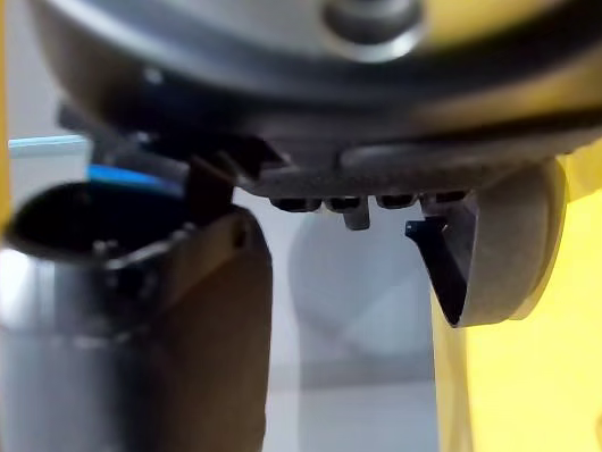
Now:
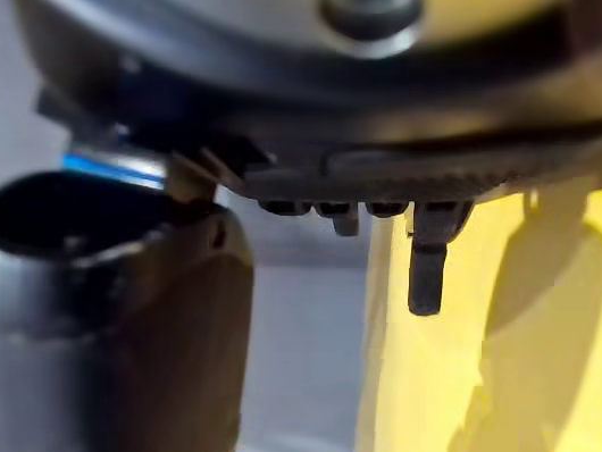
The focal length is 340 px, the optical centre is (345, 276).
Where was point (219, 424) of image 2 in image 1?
on the gripper
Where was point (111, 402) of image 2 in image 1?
on the gripper
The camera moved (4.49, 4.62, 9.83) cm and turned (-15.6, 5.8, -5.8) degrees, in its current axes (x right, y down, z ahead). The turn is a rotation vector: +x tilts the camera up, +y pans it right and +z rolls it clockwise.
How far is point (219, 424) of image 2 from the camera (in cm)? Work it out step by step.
Match in image 1: it moves with the camera, so can't triangulate
Depth by eye ≈ 6.4 cm
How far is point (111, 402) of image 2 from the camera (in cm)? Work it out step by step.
Match in image 1: it moves with the camera, so can't triangulate
Depth by eye ≈ 4.2 cm
